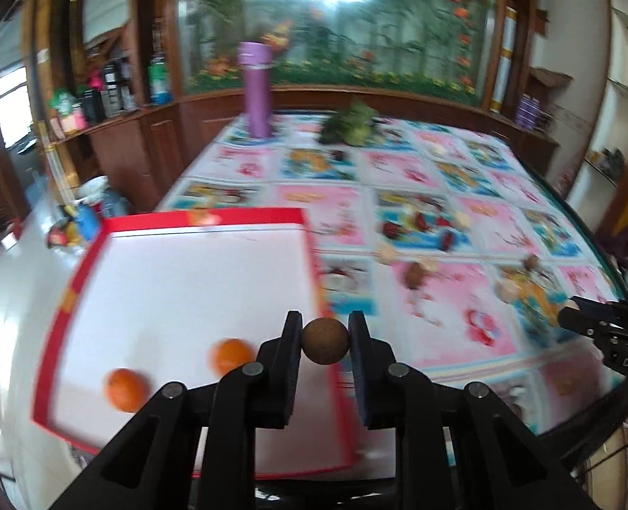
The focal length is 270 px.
Determine whether the point at (145, 259) is positioned at a distance of less than 50 cm from the camera. Answer yes or no.
yes
Determine whether the point at (456, 303) is positioned at a distance of less than 10 cm from the camera. Answer yes or no.
no
Determine whether the point at (266, 132) is positioned at a distance of less than 20 cm from the camera. Answer yes or no.
no
Determine whether the point at (300, 459) is positioned at a distance of less than 9.2 cm from the camera. Answer yes or no.
no
